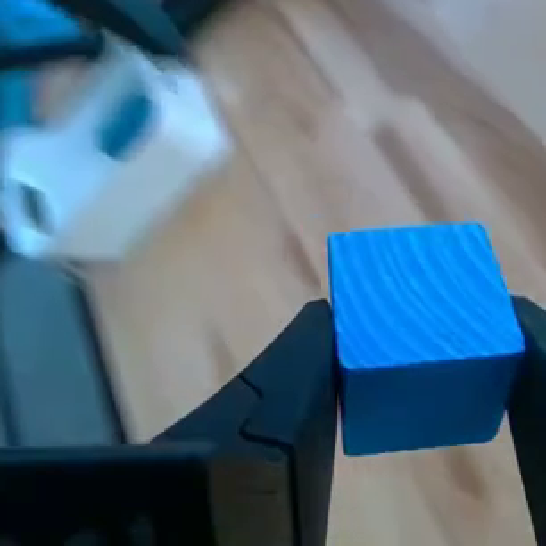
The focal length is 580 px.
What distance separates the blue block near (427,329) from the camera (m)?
0.091 m.
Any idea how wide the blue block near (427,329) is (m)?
0.028 m.
